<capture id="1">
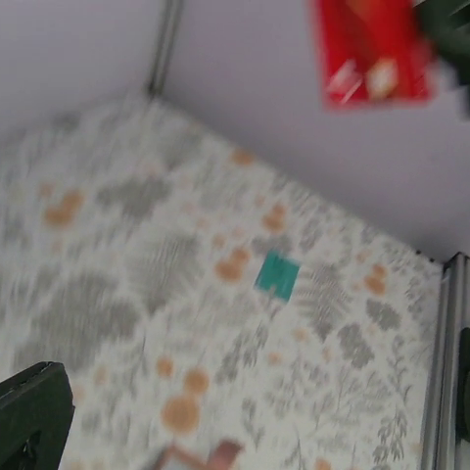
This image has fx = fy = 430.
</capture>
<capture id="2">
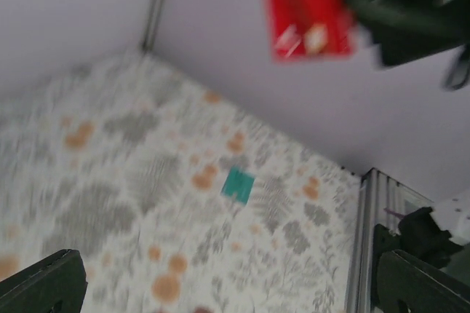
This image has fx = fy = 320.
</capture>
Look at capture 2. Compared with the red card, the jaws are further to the left in the image.
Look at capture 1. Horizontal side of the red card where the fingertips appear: left
